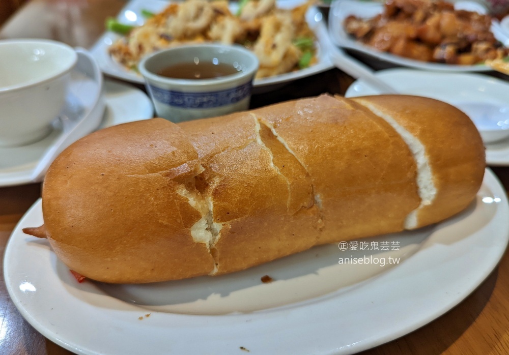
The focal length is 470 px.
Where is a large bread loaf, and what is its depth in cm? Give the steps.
Position in the image: (254, 184)
Opposite edges: (26, 230), (482, 148)
Size in the image = √((482 − 26)² + (230 − 148)²) = 463 px
Physical size ≈ 25.9 cm
Distance from the camera = focal length × physical size / size in the image = 470 × 25.9 / 463 = 26.3 cm
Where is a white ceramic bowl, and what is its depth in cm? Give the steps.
Position in the image: (200, 90)
Opposite edges: (147, 87), (254, 76)
Size in the image = √((254 − 147)² + (87 − 76)²) = 108 px
Physical size ≈ 8.2 cm
Distance from the camera = focal length × physical size / size in the image = 470 × 8.2 / 108 = 35.7 cm
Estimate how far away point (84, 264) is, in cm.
24.5
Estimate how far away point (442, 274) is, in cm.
25.5
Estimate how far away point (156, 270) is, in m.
0.251
